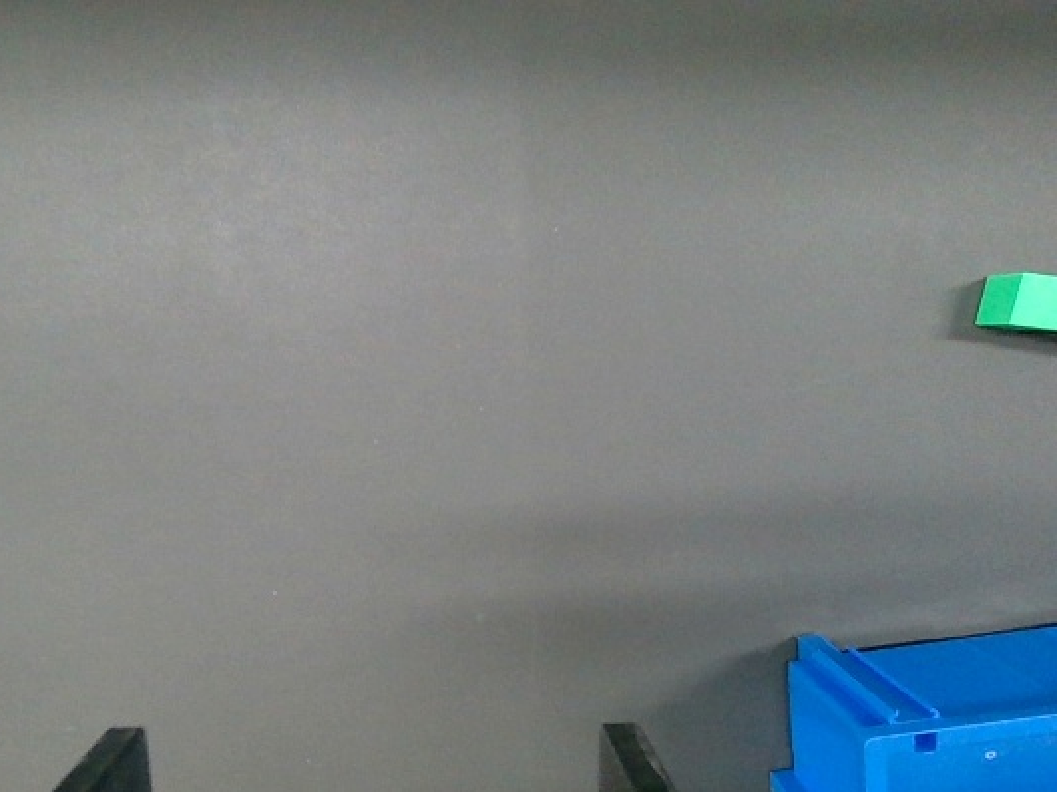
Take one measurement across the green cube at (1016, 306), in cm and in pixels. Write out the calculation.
Physical span ≈ 3.8 cm
Endpoints: (1016, 273), (1016, 329)
Span in the image = 329 − 273 = 56 px
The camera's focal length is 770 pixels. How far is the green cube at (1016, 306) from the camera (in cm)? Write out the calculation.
Distance from the camera = focal length × physical span / span in the image = 770 × 3.8 / 56 = 52.2 cm
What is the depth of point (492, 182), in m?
0.535
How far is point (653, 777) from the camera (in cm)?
12.6
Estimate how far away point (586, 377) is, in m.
0.560
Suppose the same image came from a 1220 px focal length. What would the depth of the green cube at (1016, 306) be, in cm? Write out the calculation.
Distance from the camera = focal length × physical span / span in the image = 1220 × 3.8 / 56 = 82.8 cm
